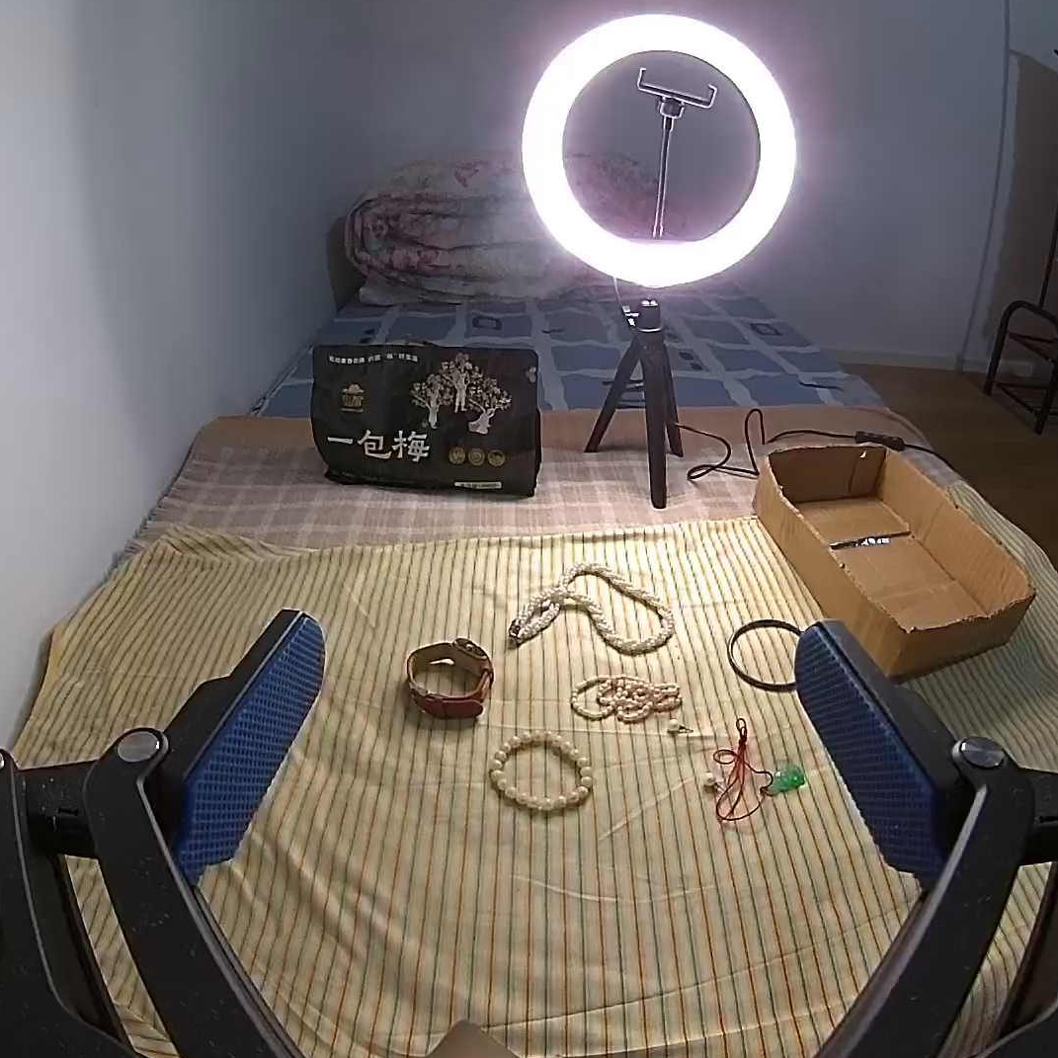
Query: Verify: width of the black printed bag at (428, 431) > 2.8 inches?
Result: yep
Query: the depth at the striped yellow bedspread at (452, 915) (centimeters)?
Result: Approximately 25.1 centimeters.
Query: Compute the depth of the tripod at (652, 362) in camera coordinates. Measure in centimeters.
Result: 59.6 centimeters.
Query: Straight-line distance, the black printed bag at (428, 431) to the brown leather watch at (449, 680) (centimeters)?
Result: 26.7 centimeters or so.
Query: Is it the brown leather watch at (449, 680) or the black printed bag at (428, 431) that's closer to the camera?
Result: The brown leather watch sits closer.
